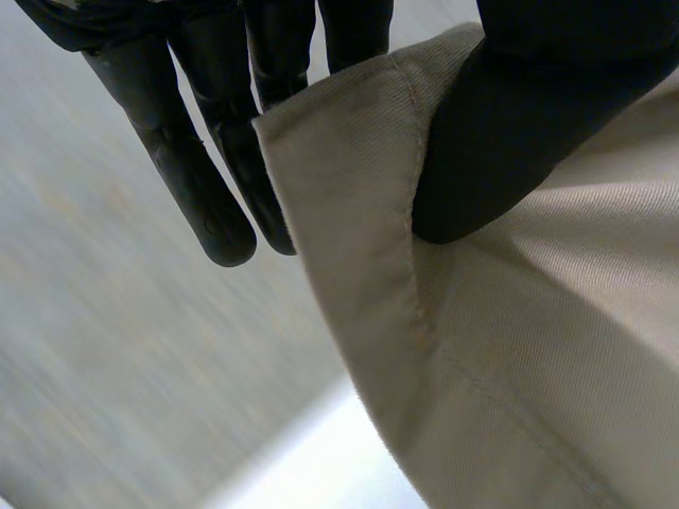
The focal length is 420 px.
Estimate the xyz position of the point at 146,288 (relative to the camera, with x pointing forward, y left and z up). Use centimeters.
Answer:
(55.1, 25.7, -4.1)

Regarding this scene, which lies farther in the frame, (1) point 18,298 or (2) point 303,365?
(2) point 303,365

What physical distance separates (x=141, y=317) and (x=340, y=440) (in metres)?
0.30

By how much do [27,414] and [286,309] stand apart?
0.35m

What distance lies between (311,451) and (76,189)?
0.44 metres

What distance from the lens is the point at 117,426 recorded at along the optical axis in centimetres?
55.0

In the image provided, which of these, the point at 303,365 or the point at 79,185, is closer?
the point at 79,185

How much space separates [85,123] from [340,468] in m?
0.53

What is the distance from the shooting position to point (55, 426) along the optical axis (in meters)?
0.53

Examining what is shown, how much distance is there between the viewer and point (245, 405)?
0.60 m

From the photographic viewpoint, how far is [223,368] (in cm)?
59.1

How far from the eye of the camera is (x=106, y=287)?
53.5 centimetres

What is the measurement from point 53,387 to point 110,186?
0.873 ft

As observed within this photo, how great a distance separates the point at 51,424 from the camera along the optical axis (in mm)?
524

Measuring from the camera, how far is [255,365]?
1.985 feet

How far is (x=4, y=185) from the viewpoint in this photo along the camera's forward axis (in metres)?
0.49

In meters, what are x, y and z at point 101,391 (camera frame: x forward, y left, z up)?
(0.541, 0.313, -0.175)

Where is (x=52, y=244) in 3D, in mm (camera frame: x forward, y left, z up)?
(513, 358, 17)

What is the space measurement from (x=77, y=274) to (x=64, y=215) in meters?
0.07

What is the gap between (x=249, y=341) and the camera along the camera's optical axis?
600 millimetres
